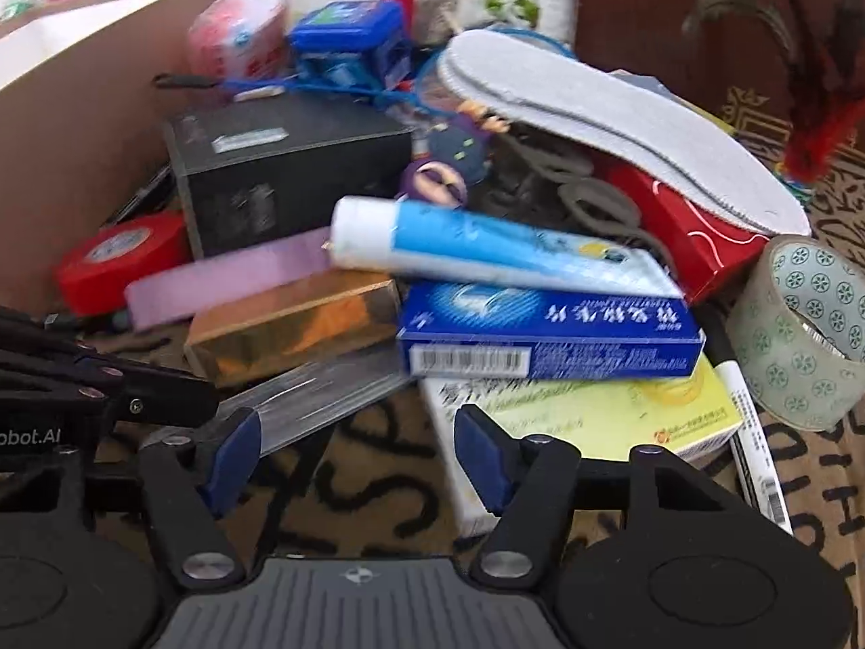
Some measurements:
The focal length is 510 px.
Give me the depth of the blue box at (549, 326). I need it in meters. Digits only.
0.160
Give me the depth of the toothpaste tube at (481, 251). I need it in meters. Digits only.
0.176
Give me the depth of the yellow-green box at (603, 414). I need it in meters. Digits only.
0.159
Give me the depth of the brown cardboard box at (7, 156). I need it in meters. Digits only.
0.189
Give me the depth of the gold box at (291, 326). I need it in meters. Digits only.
0.185
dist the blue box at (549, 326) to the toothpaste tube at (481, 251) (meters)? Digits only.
0.036
